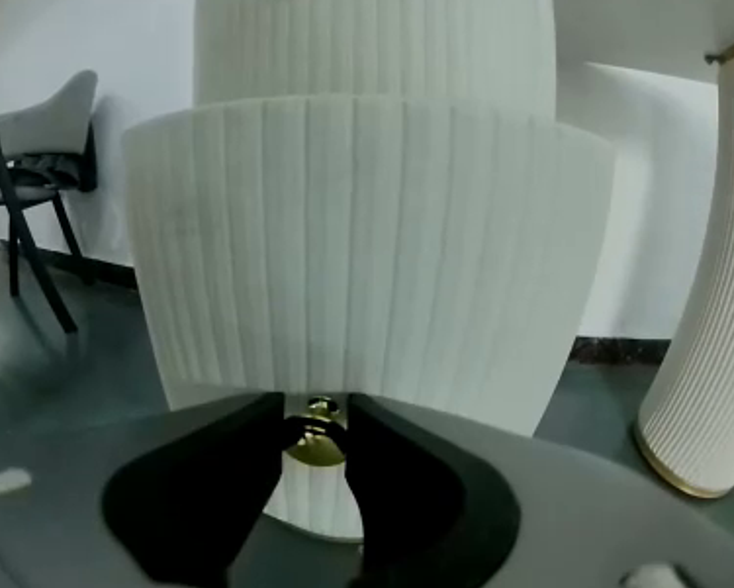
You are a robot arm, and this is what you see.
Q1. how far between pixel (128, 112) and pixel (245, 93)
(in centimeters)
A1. 94.9 centimeters

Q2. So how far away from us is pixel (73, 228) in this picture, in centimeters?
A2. 82.8 centimeters

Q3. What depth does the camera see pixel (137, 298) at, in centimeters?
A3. 81.0 centimeters

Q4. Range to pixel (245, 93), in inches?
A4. 5.1 inches

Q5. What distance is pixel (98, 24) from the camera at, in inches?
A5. 19.3 inches

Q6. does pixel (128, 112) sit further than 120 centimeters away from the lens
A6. no

